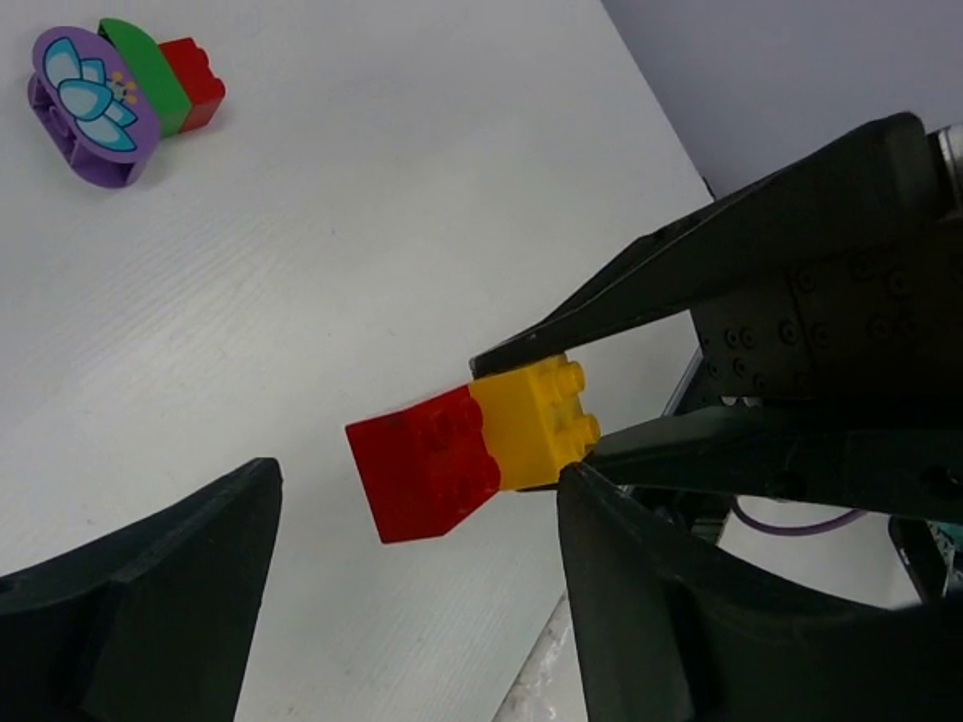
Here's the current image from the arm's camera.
(1) In a nearest-first ordering of the green brick located at (141,53) and the yellow brick located at (539,432) by distance from the camera, would placing the yellow brick located at (539,432) first be correct or wrong?
Solution: Correct.
(2) If a flash went off at the camera, which object would its light reach first, the yellow brick located at (539,432) or the green brick located at (141,53)?
Solution: The yellow brick.
(3) Going by the picture, should the green brick located at (141,53) be shifted left or right to make it less off-centre?
Solution: Right.
(4) Which side edge, left or right, could the green brick located at (141,53) reach only after the longer sideways trip?
Solution: Right.
